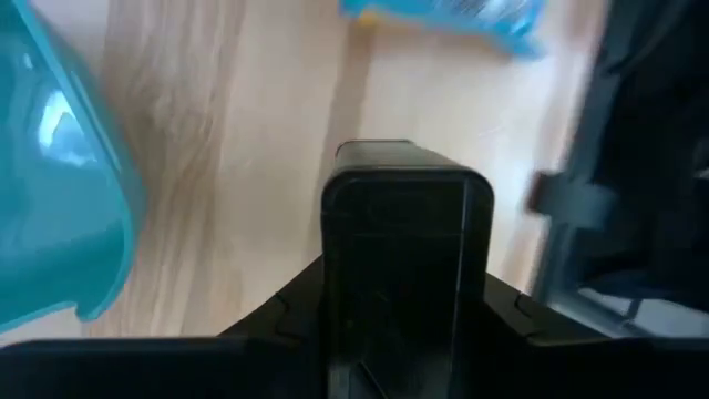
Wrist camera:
camera to the point at (407, 90) distance pls
(in millimetres) Reply in plain English.
Depth: 173 mm.
Depth of the point at (434, 79) from the viewer? (in millimetres) Reply in plain English.
177 mm or so.
Is the distance from the camera to the point at (84, 305) smaller than the distance from the camera to the point at (406, 371)?
no
Can you tell how far the point at (28, 37) is from the camera? (in millimetres) Reply in plain English.
It's 123 mm away.
What's the depth to the point at (437, 93)? (in millimetres) Reply in plain English.
178 mm.
what is distance of the point at (417, 121) to the camera
(in millimetres) Reply in plain English.
Its depth is about 178 mm.
